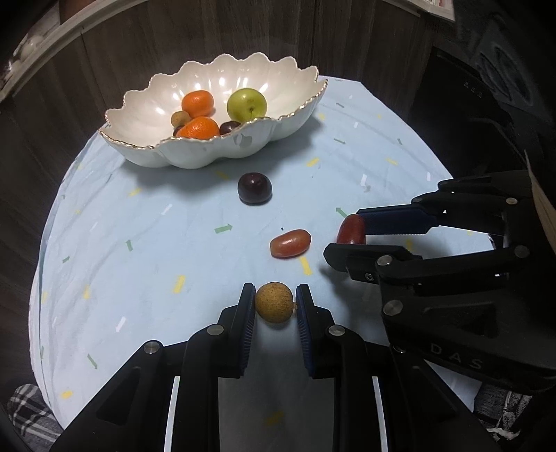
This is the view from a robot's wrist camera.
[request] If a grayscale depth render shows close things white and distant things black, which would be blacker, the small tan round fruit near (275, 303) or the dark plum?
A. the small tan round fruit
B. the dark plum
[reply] B
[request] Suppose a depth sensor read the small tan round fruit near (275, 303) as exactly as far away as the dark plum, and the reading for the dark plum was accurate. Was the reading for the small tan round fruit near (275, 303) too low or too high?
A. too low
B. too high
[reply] B
